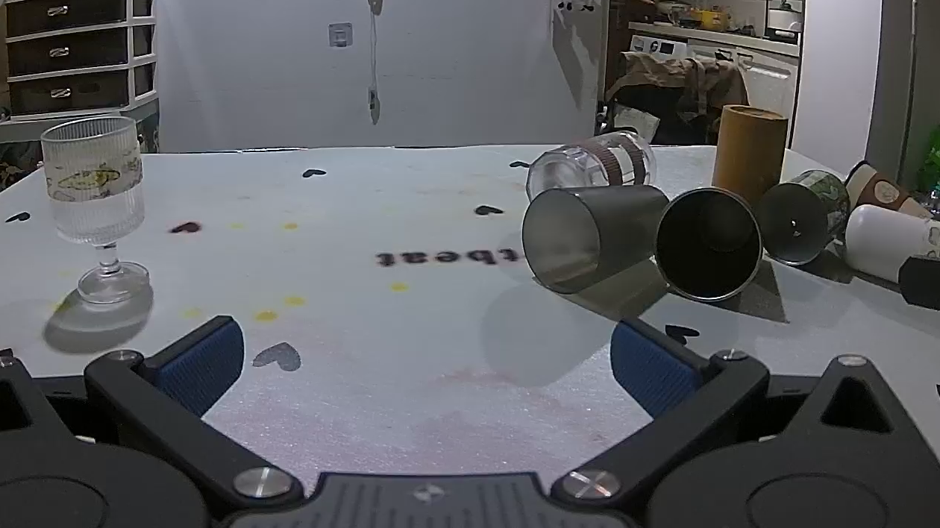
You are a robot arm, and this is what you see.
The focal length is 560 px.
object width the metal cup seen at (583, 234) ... 2.5 inches
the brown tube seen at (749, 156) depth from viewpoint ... 17.5 inches
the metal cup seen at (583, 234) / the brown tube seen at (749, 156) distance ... 8.5 inches
